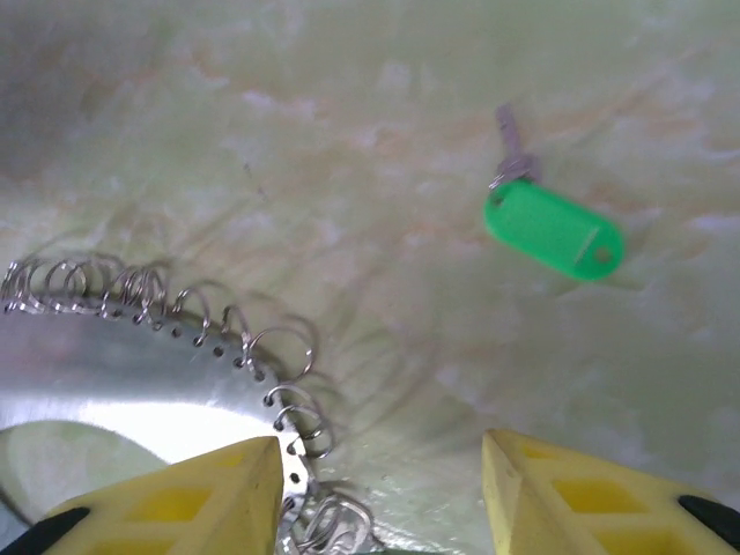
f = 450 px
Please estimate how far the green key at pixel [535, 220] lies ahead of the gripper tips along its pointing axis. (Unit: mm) 80 millimetres
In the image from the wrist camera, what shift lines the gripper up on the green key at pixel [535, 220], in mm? right by 54 millimetres / up by 25 millimetres
